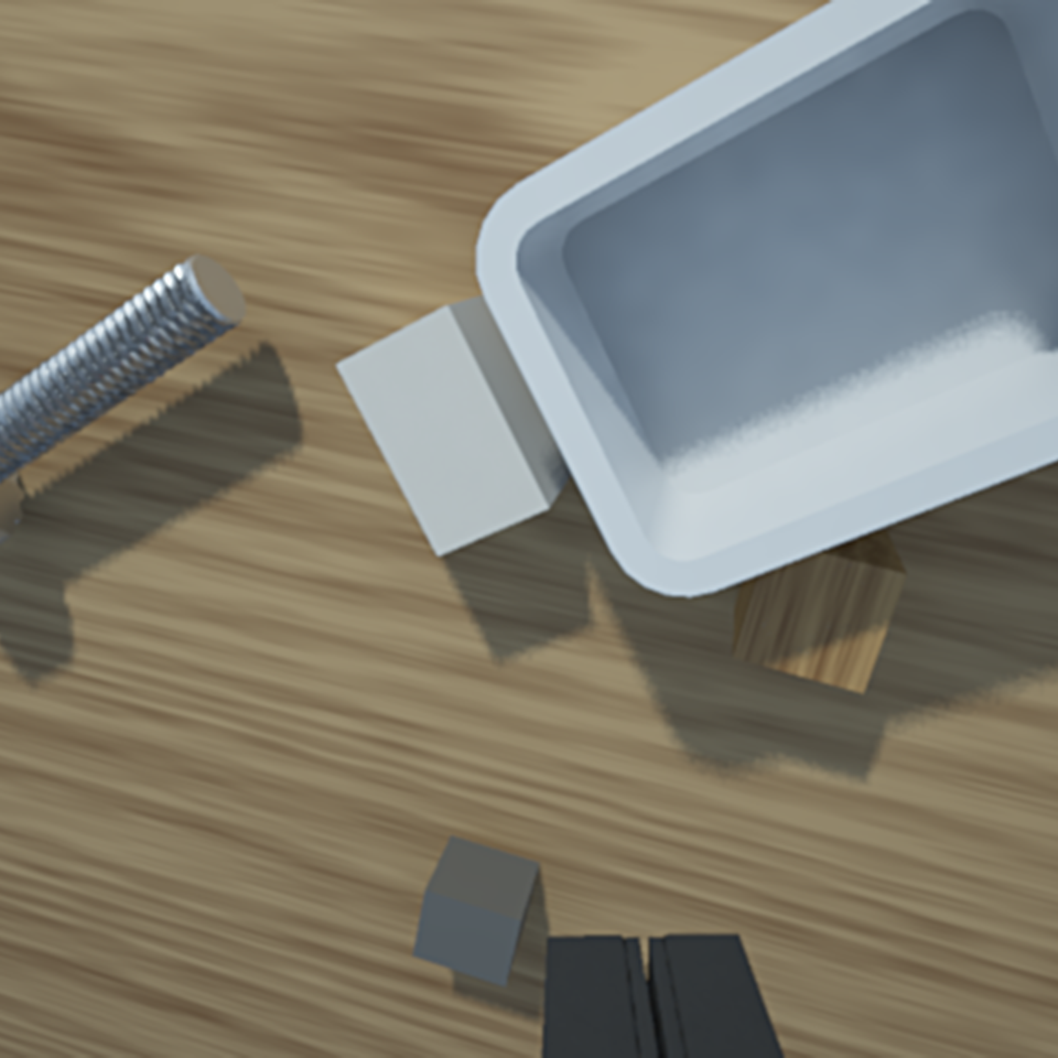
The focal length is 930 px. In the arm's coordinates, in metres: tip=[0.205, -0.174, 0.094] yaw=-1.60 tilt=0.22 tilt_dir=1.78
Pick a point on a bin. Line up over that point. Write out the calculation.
Bin: at (869, 276)
Going straight down, the gripper lands at: (697, 585)
Offset right in the picture ≈ 0.038 m
Offset up in the picture ≈ 0.082 m
Picture right, in the arm's axes = (cos(yaw), sin(yaw)) = (cos(-1.60), sin(-1.60)) = (-0.029, -1.000)
Picture up, in the arm's axes = (-sin(yaw), cos(yaw)) = (1.000, -0.029)
Move = offset right × picture right + offset up × picture up = 0.038 × (-0.029, -1.000) + 0.082 × (1.000, -0.029) = (0.081, -0.040) m
Goal = tip + move = (0.205, -0.174) + (0.081, -0.040) = (0.286, -0.214) m
Length of the move = √(0.081² + (-0.040)²) = 0.090 m
Lined up before the move (within 0.02 m)? 0.090 ≥ 0.02, so no
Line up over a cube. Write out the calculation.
Cube: at (823, 611)
Going straight down, the gripper lands at: (697, 585)
Offset right in the picture ≈ 0.030 m
Offset up in the picture ≈ 0.008 m (measured parallel to the ground, though from here the point appears below the landing spot)
Picture right, in the arm's axes = (cos(yaw), sin(yaw)) = (cos(-1.60), sin(-1.60)) = (-0.029, -1.000)
Picture up, in the arm's axes = (-sin(yaw), cos(yaw)) = (1.000, -0.029)
Move = offset right × picture right + offset up × picture up = 0.030 × (-0.029, -1.000) + 0.008 × (1.000, -0.029) = (0.007, -0.030) m
Goal = tip + move = (0.205, -0.174) + (0.007, -0.030) = (0.212, -0.204) m
Length of the move = √(0.007² + (-0.030)²) = 0.031 m
Lined up before the move (within 0.02 m)? 0.031 ≥ 0.02, so no
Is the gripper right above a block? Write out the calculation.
Block: at (457, 424)
Going straight down, the gripper lands at: (697, 585)
Offset right in the picture ≈ -0.056 m
Offset up in the picture ≈ 0.050 m
Picture right, in the arm's axes = (cos(yaw), sin(yaw)) = (cos(-1.60), sin(-1.60)) = (-0.029, -1.000)
Picture up, in the arm's axes = (-sin(yaw), cos(yaw)) = (1.000, -0.029)
Move = offset right × picture right + offset up × picture up = -0.056 × (-0.029, -1.000) + 0.050 × (1.000, -0.029) = (0.052, 0.055) m
Goal = tip + move = (0.205, -0.174) + (0.052, 0.055) = (0.257, -0.119) m
Length of the move = √(0.052² + 0.055²) = 0.076 m
Lined up (within 0.02 m)? 0.076 ≥ 0.02, so no
